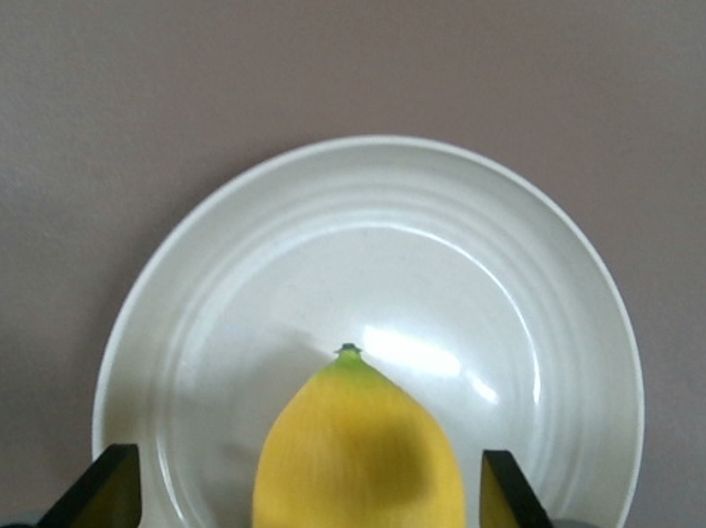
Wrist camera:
From the end effector fingertips to the lemon it is 0.016 m.
